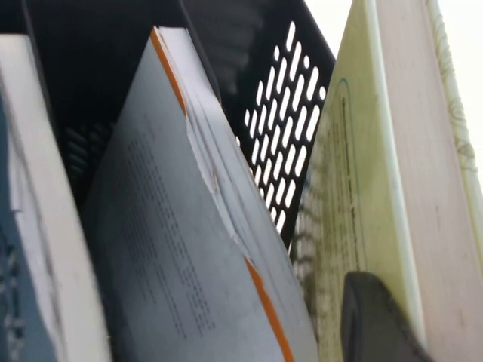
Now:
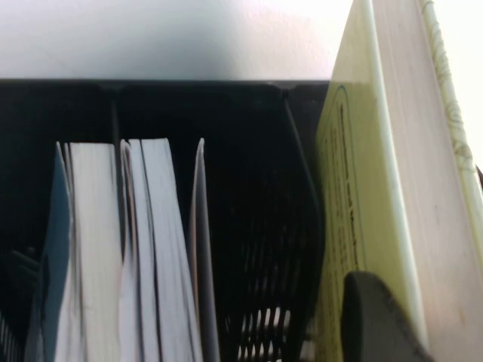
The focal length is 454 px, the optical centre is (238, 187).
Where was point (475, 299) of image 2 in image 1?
moved
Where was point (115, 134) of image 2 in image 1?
[32, 25]
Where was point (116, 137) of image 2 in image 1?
[33, 27]
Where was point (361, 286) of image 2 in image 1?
on the gripper
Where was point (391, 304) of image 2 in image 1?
on the gripper
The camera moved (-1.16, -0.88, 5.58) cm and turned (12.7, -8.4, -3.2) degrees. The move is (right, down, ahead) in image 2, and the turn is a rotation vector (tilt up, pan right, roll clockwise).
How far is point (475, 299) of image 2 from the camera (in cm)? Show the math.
Same point in image 1: it moved, so can't triangulate
Depth: about 9.1 cm
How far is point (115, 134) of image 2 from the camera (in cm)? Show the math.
Same point in image 1: (32, 25)
Lens distortion: small
With the camera's turn undone = (32, 25) rotated by (-12.7, 8.4, 3.2) degrees = (122, 129)
Parallax in x = 122 - 115 = 7 px, too small to triangulate
Depth: about 16.4 cm
